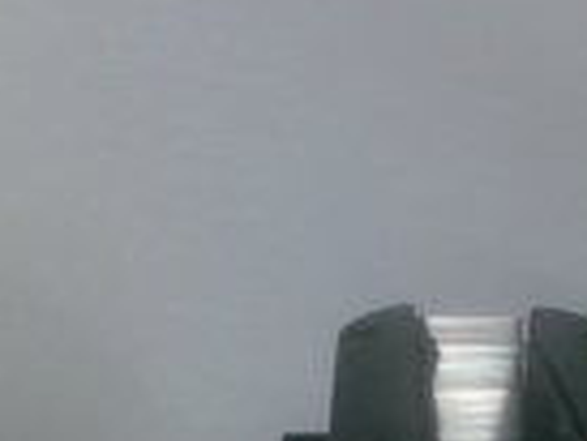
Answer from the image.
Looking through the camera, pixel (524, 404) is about 3.6 inches away.
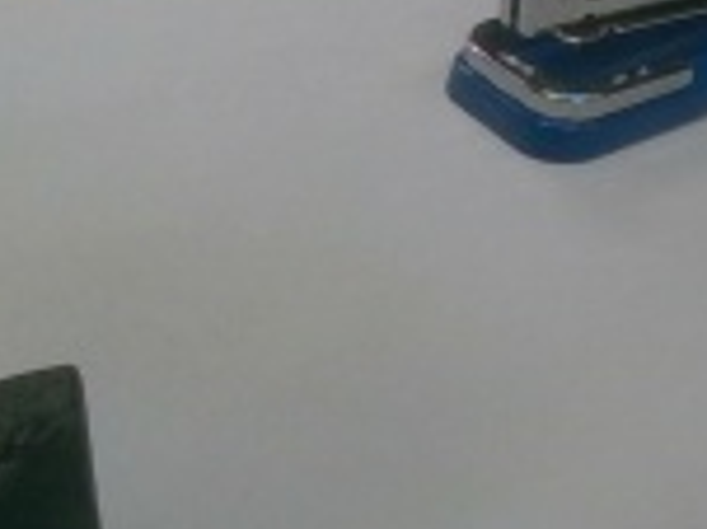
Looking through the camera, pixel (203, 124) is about 11.4 inches away.
